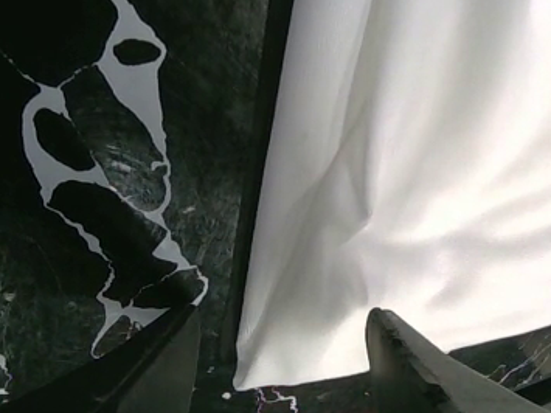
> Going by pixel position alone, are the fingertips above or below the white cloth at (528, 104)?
below
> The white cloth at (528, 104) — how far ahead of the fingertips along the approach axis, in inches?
~0.9 inches
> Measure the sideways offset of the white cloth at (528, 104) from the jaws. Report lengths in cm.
right 5.4 centimetres
